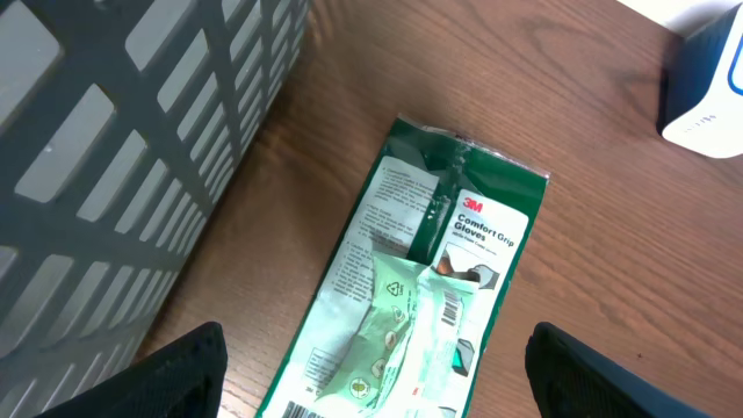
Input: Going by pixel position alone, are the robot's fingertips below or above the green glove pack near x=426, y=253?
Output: Below.
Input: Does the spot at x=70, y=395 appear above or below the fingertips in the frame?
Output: Below.
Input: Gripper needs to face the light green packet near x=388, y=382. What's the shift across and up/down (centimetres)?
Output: Right 0.9 cm, then down 12.5 cm.
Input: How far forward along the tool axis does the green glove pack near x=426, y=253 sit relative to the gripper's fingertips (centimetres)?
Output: About 17.3 cm.
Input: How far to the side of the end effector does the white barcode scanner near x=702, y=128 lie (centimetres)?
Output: Right 31.9 cm.
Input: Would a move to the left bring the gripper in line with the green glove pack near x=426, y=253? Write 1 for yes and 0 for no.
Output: 0
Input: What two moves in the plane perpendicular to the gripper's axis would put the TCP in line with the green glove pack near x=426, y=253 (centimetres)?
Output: Right 4.0 cm, then down 8.4 cm.
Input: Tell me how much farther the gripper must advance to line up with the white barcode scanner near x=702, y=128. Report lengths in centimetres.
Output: About 29.1 cm.
